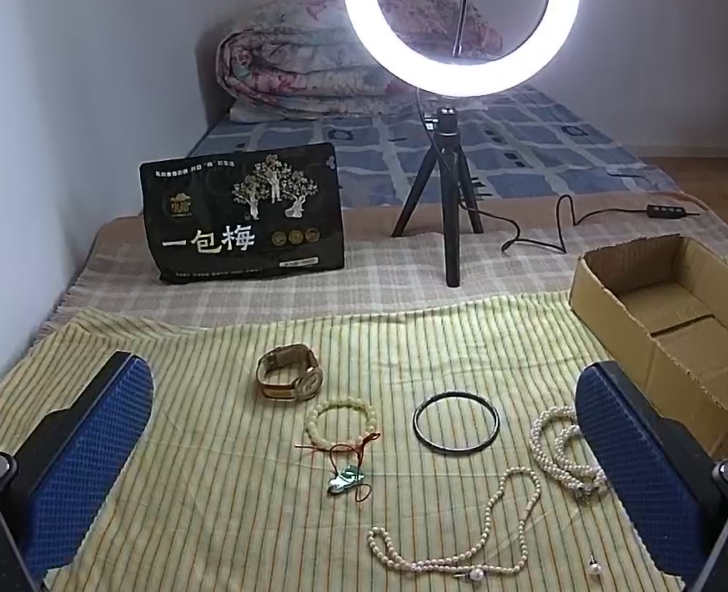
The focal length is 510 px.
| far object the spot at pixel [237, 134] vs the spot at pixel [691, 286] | spot at pixel [237, 134] |
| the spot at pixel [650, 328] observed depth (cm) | 48.4 |
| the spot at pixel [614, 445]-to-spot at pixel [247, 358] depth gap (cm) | 39.8 |
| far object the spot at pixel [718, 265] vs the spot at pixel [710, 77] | spot at pixel [710, 77] |
